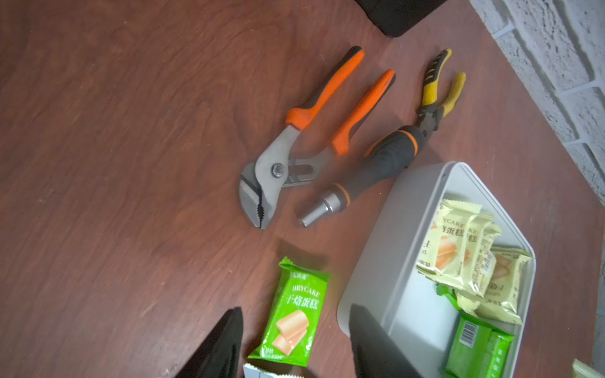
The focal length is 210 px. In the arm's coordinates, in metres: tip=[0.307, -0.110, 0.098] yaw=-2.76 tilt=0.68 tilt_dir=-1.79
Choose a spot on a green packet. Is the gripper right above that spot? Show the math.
Green packet: at (296, 294)
Spot straight below the gripper: (254, 266)
Error right in the picture ≈ 0.030 m
Error up in the picture ≈ -0.021 m
Picture right, in the arm's axes = (cos(yaw), sin(yaw)) = (cos(-2.76), sin(-2.76)) = (-0.928, -0.372)
Picture up, in the arm's axes = (-sin(yaw), cos(yaw)) = (0.372, -0.928)
Move = error right × picture right + error up × picture up = 0.030 × (-0.928, -0.372) + (-0.021) × (0.372, -0.928) = (-0.036, 0.008) m
Goal = tip + move = (0.307, -0.110) + (-0.036, 0.008) = (0.271, -0.102) m
Length of the move = √((-0.036)² + 0.008²) = 0.037 m
Lined up (within 0.02 m)? 0.037 ≥ 0.02, so no
